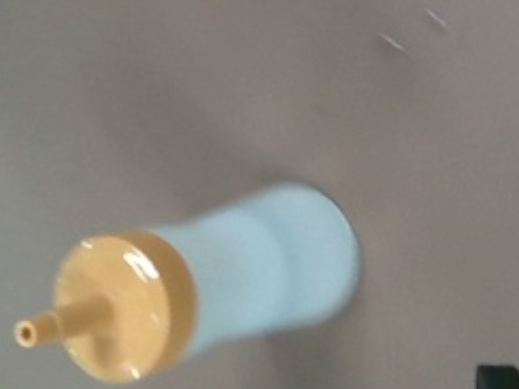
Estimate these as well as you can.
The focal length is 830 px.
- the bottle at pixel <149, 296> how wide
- Approx. 1.8 inches.
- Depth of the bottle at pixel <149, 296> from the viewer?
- Approx. 10.8 inches.
